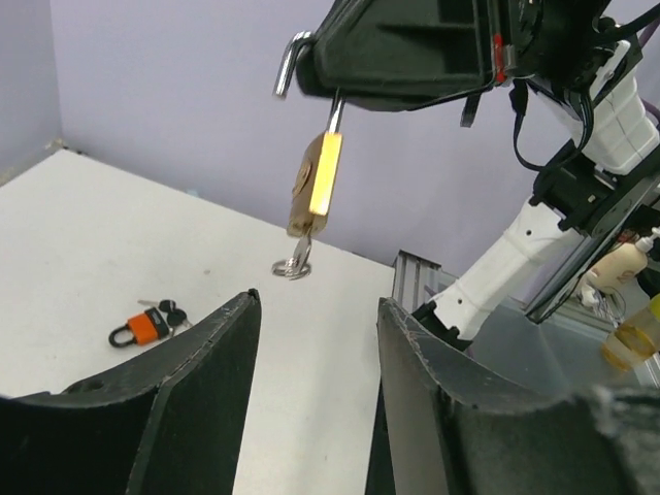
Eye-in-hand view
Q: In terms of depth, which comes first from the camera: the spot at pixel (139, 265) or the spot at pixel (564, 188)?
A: the spot at pixel (564, 188)
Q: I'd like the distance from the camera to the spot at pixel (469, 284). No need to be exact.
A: 57 centimetres
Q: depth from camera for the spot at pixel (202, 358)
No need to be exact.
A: 9 centimetres
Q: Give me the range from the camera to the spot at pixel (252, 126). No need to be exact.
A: 83 centimetres
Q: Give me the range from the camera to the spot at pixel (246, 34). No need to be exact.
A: 74 centimetres
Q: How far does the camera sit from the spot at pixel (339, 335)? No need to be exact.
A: 73 centimetres
